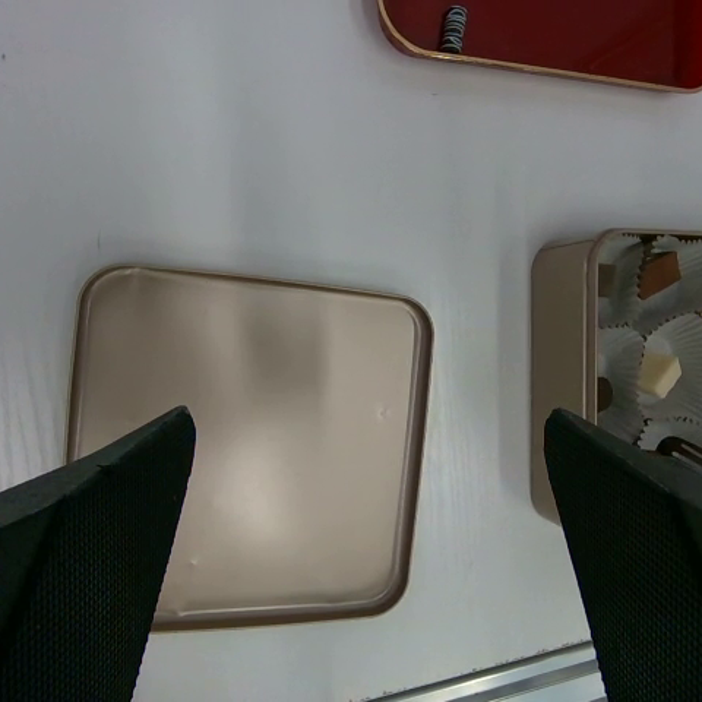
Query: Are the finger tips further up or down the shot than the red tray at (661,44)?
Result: In the shot, the finger tips appear further down.
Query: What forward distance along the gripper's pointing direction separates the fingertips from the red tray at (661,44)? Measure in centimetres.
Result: Still 31.9 cm.
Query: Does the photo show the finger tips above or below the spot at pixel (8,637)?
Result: The finger tips appear above the spot at pixel (8,637) in the photo.
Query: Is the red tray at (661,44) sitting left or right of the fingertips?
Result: Right, judging by the image.
